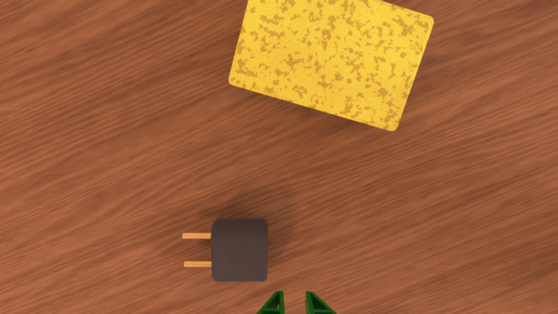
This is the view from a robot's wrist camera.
After a 9.9 cm push forward along its pointing axis, is the end effector still shy of the sponge? True or false?
Answer: false
If I want the fingers aimed exactly at the sponge, how do I shift them without going forward?
Answer: right by 2.2 cm, up by 10.3 cm
Q: lateral offset of the plug from the end effector's fingertips.
Answer: left by 3.2 cm
What's nearer the fingertips, the spot at pixel (261, 153) or the spot at pixel (546, 163)?
Answer: the spot at pixel (261, 153)
what move, relative to the hand itself, reaches the spot at pixel (70, 313)
Answer: left by 14.9 cm, down by 6.3 cm, forward by 7.7 cm
Along the approach direction, how far is the plug past the fingertips?
Answer: 5.7 cm
